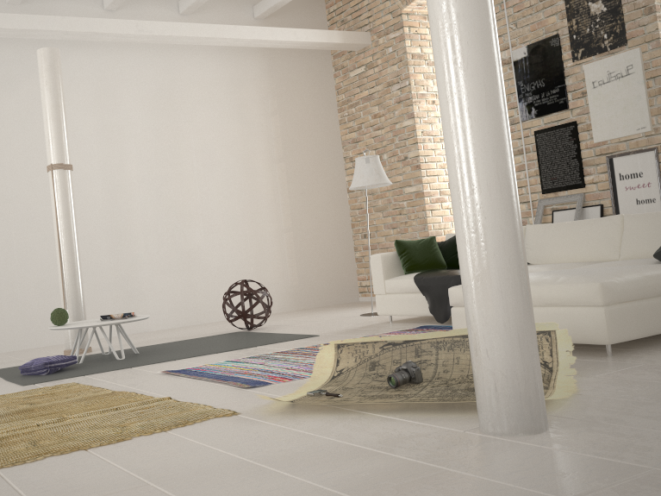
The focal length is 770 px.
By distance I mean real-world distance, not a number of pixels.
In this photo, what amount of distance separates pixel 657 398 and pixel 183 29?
7112 millimetres

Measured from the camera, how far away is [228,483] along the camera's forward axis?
2.55 metres

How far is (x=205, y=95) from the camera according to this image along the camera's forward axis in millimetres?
10095

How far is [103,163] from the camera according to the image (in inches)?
362

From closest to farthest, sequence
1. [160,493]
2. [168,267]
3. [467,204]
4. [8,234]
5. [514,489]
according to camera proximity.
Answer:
1. [514,489]
2. [160,493]
3. [467,204]
4. [8,234]
5. [168,267]

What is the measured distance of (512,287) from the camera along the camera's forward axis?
2924mm

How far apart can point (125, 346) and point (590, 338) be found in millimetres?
4772

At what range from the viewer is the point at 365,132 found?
10887 millimetres

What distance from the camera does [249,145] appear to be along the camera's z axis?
1044 cm

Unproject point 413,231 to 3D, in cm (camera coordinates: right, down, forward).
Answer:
(105, -22, 1030)

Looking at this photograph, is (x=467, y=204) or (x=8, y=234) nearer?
(x=467, y=204)

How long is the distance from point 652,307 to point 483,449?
230cm

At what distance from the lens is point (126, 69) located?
31.0 ft

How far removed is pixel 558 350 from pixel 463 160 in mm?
1599

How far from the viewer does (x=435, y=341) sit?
439 centimetres

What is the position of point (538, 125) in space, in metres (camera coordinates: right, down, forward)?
(2.17, -1.31, 8.61)

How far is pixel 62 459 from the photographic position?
3.04 metres

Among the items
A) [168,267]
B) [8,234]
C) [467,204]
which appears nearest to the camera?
[467,204]

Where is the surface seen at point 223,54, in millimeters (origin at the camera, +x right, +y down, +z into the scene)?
(-1438, -2625, 10301)

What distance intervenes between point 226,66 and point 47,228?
334 cm

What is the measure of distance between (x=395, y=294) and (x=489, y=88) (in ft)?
15.2

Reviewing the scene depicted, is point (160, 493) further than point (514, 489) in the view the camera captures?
Yes

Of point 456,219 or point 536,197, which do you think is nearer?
point 456,219
